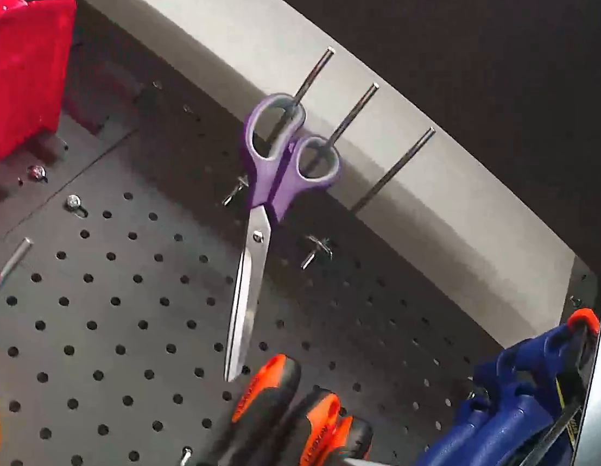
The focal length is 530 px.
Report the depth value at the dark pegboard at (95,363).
317 millimeters.
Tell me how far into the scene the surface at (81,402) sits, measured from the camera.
300 millimeters.
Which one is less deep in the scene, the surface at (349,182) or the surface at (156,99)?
The surface at (156,99).
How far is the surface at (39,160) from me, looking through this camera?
376 millimeters.
